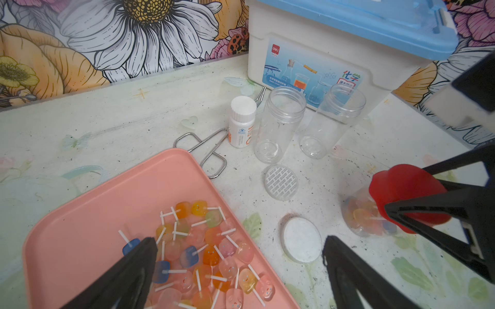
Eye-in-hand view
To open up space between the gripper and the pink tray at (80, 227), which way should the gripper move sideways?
right
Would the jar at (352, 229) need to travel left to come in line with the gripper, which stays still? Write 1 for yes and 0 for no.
1
